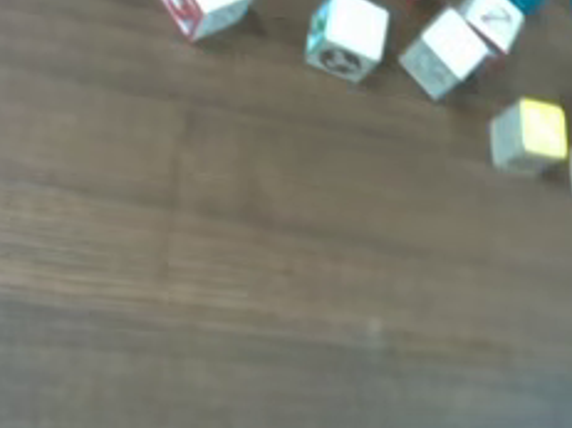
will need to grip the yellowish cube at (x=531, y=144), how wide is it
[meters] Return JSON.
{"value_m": 0.041}
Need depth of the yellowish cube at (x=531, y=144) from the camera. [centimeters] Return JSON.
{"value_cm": 43.5}
